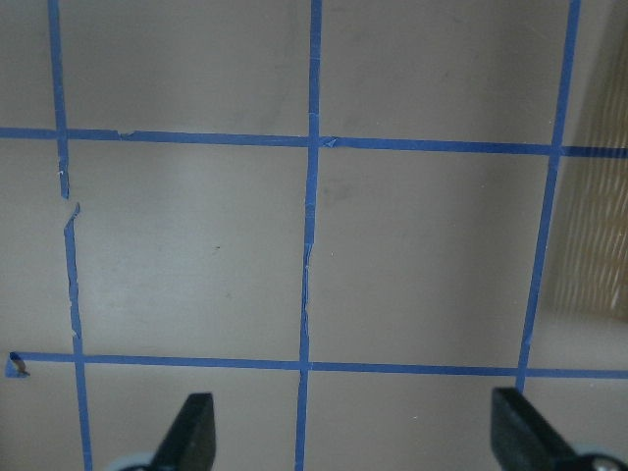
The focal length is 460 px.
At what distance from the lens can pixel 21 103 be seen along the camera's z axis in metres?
0.435

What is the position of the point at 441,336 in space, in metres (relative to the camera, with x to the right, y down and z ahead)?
(0.134, 0.108, 0.490)

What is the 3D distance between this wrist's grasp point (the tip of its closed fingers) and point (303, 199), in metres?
0.312

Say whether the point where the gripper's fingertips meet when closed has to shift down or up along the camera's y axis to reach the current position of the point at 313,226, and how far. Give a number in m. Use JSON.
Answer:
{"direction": "up", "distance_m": 0.067}

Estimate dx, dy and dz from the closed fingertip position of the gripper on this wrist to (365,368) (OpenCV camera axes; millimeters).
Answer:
(42, 87, 338)

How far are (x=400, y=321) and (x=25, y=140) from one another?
0.419 m

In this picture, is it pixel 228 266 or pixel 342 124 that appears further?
pixel 228 266

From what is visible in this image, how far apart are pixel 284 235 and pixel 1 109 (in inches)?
11.71

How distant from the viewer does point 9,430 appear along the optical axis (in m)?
0.516

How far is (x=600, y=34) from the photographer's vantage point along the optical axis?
42.2 cm

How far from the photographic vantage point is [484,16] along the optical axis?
16.47 inches

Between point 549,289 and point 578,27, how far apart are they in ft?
0.841

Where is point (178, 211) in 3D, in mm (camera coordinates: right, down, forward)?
(-139, -24, 459)

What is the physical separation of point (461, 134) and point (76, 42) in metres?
0.374

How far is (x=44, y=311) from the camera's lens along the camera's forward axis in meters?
0.483

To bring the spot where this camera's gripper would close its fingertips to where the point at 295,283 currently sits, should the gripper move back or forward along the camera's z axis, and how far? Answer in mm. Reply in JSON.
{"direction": "forward", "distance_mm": 316}

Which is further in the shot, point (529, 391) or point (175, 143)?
point (529, 391)

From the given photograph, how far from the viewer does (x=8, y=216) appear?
18.09 inches

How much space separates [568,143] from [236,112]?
0.323m

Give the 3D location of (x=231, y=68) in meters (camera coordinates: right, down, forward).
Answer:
(-0.080, -0.157, 0.428)

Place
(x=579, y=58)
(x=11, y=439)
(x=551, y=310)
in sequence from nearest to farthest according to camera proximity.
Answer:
1. (x=579, y=58)
2. (x=551, y=310)
3. (x=11, y=439)

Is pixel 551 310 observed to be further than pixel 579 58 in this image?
Yes

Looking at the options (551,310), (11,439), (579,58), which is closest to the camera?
(579,58)

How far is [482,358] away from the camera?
49.6 cm

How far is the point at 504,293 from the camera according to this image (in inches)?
18.86

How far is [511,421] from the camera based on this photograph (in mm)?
129

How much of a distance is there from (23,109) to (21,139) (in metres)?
0.029
